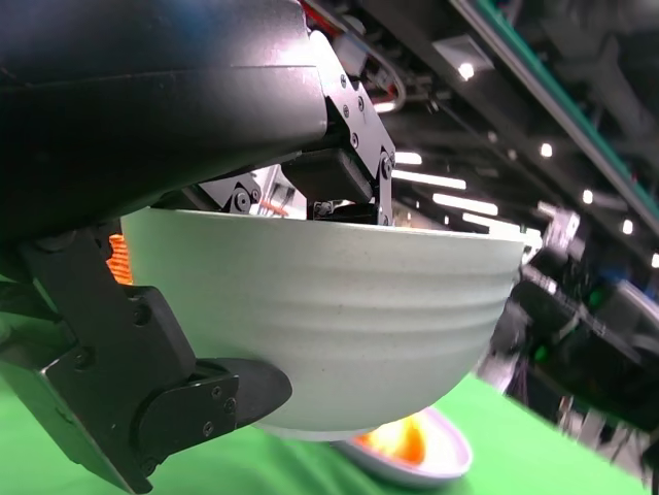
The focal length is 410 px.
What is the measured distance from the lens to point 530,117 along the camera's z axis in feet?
14.708

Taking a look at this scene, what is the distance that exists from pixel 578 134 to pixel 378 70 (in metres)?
2.193

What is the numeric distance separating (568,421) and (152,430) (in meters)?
3.390

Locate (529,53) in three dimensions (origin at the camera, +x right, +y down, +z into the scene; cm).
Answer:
(167.7, -169.3, 345.4)

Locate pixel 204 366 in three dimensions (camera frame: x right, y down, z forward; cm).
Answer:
(-3.0, 2.7, 9.0)

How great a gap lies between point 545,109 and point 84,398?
4962 mm

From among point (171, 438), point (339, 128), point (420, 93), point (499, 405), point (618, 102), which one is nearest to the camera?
point (171, 438)

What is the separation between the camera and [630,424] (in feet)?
0.951

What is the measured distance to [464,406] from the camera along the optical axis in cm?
61.5

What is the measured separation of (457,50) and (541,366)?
405.2cm

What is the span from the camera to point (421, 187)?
573.0 centimetres

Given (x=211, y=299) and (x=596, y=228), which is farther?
(x=596, y=228)

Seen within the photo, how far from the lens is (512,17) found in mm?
3310

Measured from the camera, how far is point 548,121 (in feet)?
14.300

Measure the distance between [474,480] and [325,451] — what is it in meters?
0.173

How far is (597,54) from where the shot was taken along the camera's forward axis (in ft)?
11.042

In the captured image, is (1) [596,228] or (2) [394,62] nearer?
(2) [394,62]

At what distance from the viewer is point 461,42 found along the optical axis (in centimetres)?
362.0

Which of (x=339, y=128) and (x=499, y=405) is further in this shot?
(x=499, y=405)

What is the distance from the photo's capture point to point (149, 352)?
0.073m

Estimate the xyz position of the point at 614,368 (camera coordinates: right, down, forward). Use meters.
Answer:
(0.204, 0.088, 0.292)

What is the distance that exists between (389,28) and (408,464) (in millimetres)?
4111

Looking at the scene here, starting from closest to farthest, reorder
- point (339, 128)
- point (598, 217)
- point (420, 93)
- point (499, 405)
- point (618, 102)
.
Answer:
point (339, 128), point (499, 405), point (618, 102), point (420, 93), point (598, 217)
